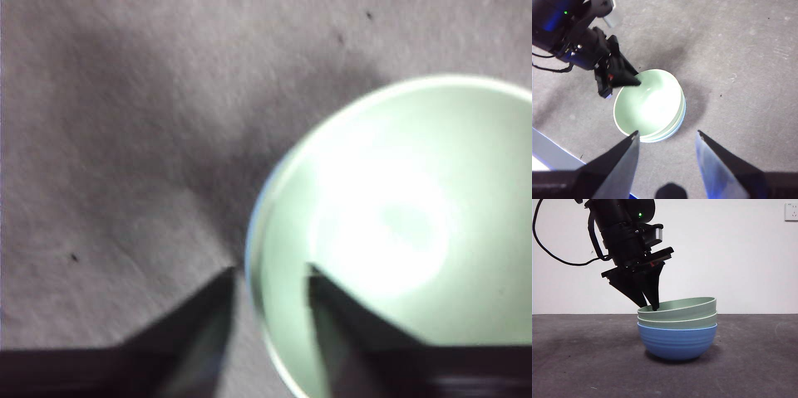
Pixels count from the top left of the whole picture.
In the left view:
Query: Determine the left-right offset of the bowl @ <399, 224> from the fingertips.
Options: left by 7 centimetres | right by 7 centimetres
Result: right by 7 centimetres
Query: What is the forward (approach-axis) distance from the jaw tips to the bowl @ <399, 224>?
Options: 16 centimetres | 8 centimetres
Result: 8 centimetres
